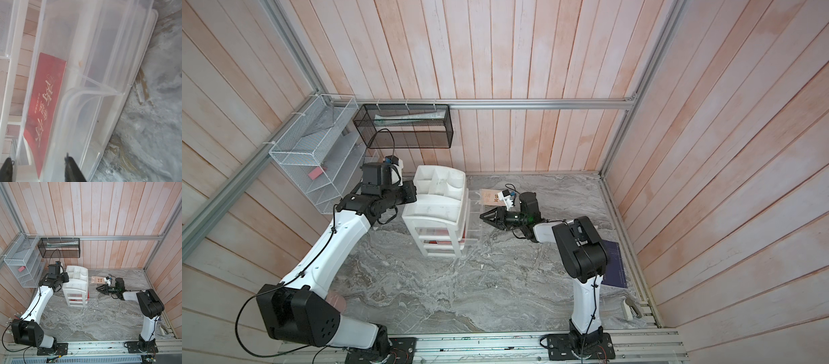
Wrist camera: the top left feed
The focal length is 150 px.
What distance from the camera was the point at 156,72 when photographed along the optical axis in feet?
0.576

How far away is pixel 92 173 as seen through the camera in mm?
225

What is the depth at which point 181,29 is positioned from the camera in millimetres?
162

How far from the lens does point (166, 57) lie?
17.0 cm

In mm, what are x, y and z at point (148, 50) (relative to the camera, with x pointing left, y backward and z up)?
(-57, -183, 40)

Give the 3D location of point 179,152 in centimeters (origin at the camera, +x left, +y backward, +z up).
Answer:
(-6.7, -15.5, -4.7)

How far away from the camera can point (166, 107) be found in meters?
0.165

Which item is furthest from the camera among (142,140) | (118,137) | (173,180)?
(118,137)

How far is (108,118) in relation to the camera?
0.692ft

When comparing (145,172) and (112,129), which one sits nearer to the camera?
(145,172)

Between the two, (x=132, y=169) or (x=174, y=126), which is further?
(x=132, y=169)

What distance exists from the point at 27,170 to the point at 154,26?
22.5 cm

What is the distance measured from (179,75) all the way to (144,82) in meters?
0.031

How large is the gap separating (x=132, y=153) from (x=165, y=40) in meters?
0.113

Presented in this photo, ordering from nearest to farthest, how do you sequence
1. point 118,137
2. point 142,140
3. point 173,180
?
1. point 173,180
2. point 142,140
3. point 118,137

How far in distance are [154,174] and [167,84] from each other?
0.080 meters

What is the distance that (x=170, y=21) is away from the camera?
0.558 ft

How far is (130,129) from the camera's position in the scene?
190 mm

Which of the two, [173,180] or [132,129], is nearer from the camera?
[173,180]

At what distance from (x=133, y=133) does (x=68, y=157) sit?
10.9 centimetres

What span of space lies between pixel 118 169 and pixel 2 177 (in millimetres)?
160

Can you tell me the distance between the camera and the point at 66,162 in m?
0.094

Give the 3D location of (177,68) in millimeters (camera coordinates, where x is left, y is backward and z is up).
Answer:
(-71, -162, 19)
